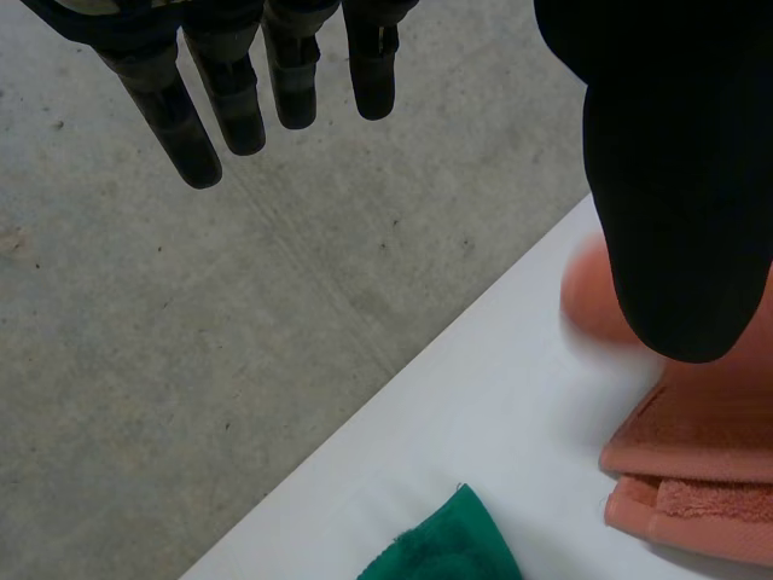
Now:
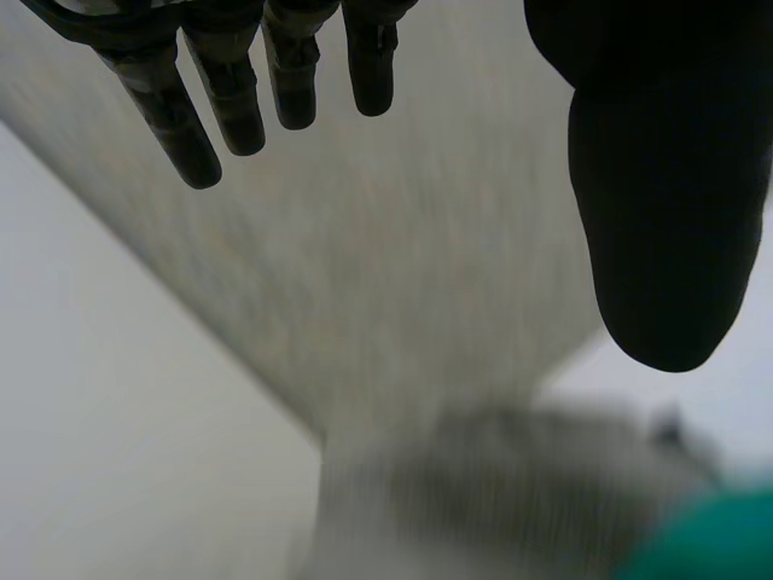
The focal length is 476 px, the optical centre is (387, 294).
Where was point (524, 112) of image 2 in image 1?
[193, 271]
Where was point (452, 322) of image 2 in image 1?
[110, 477]
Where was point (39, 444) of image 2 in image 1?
out of view
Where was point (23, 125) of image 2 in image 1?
out of view
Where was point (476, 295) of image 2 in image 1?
[139, 446]
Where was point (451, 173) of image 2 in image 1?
[114, 323]
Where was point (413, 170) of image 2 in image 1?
[71, 320]
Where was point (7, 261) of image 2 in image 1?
out of view
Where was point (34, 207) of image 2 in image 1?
out of view
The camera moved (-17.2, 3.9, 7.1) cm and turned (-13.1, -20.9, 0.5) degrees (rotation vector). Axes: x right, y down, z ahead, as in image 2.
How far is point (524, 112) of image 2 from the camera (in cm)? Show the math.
Match in image 1: (193, 271)
Lens distortion: small
Without the rotation = (193, 271) rotated by (13.1, 20.9, -0.5) degrees = (373, 165)
Shift in x = 373 - 524 = -151 px
Pixels from centre = 373 - 387 = -14 px
Depth = (focal length · move right - pixels from centre · move ahead) / shift = (476 · (-17.2) - (-14) · 7.1) / (-151) = (-8187.2 - (-99.4)) / (-151) = -8087.8 / (-151) = 53.6 cm
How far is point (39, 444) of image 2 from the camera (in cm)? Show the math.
Match in image 1: out of view, so can't triangulate
Depth by eye ≈ 34.8 cm
